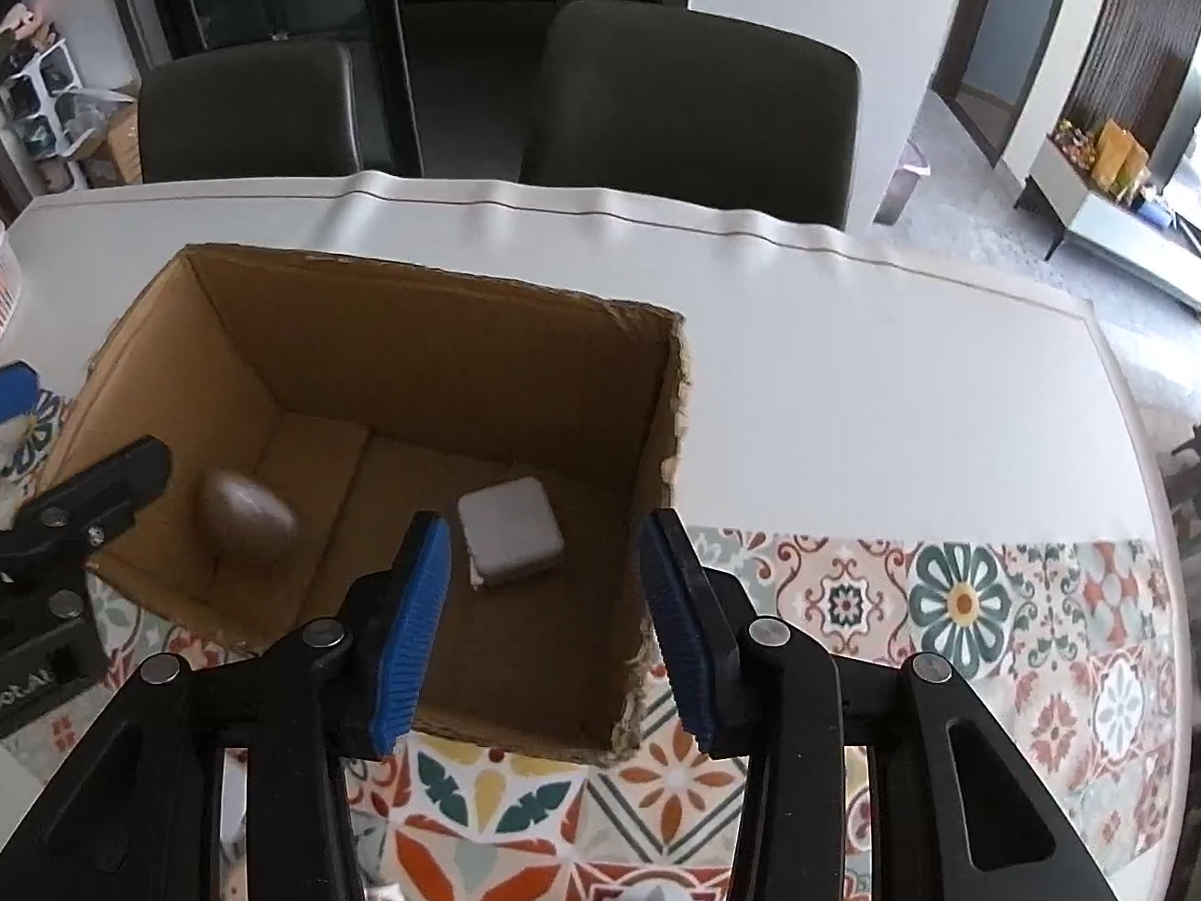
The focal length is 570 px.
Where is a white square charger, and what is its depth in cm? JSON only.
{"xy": [511, 534], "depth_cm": 26.2}
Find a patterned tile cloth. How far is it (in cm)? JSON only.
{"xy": [995, 603], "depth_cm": 26.1}
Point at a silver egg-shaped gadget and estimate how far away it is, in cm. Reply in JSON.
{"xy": [247, 516], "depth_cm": 26.3}
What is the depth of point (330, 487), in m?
0.31
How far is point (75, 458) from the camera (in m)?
0.18
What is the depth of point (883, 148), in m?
1.16
